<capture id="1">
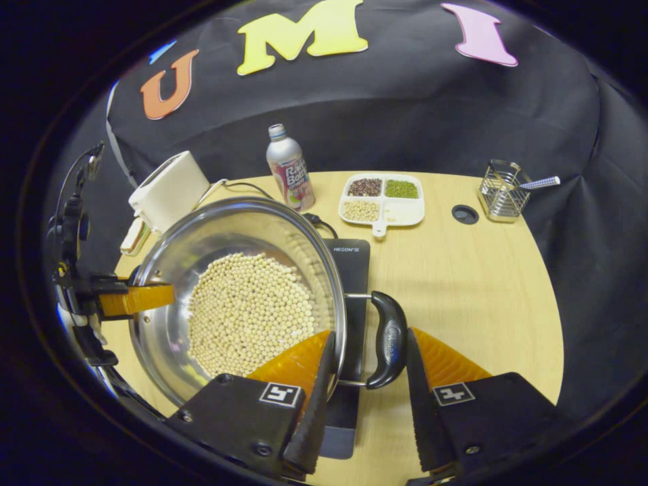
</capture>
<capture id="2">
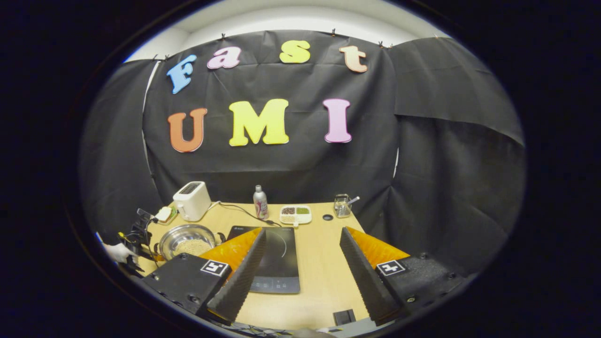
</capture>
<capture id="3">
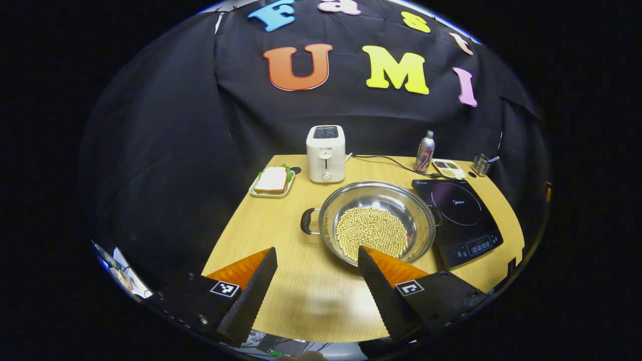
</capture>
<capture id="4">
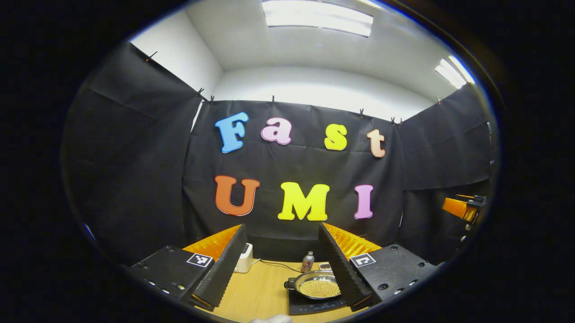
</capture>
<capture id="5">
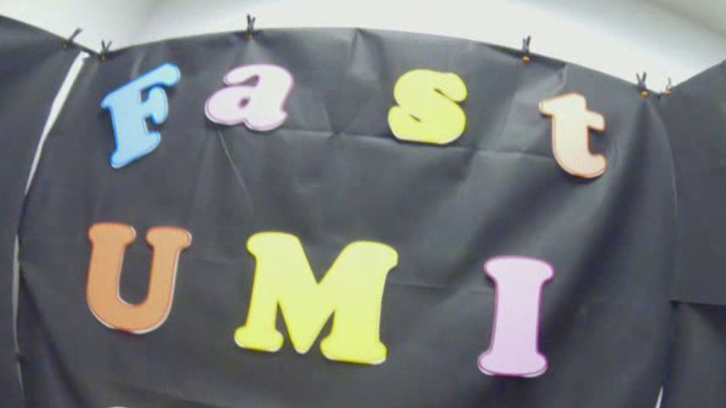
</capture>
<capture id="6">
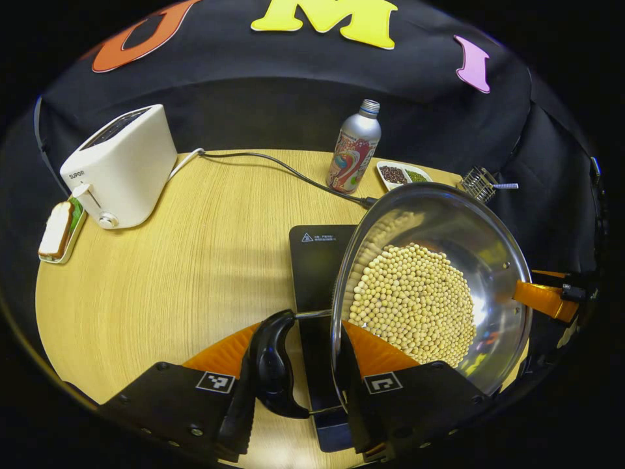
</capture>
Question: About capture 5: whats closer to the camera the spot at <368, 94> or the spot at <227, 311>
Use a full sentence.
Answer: For the spot at <368, 94> versus the spot at <227, 311>, closer to the camera is the spot at <227, 311>.

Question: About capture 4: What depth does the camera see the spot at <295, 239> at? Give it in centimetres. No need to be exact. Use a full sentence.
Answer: Along the camera's viewing axis, the spot at <295, 239> is 70 centimeters out.

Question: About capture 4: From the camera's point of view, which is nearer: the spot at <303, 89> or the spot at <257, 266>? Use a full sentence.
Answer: In the comparison between the spot at <303, 89> and the spot at <257, 266>, the closer to the camera is the spot at <257, 266>.

